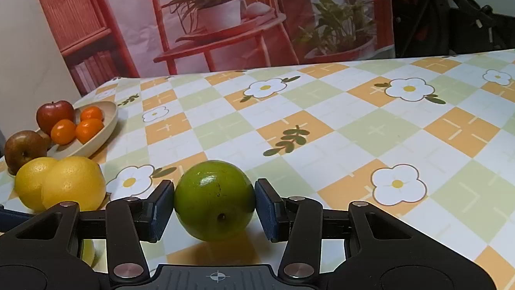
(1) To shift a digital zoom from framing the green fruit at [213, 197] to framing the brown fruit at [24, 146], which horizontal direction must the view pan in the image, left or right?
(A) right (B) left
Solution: (B)
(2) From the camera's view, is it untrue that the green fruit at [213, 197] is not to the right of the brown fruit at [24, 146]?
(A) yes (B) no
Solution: (A)
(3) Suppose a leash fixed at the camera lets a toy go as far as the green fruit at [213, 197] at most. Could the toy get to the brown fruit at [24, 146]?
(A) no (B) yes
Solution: (A)
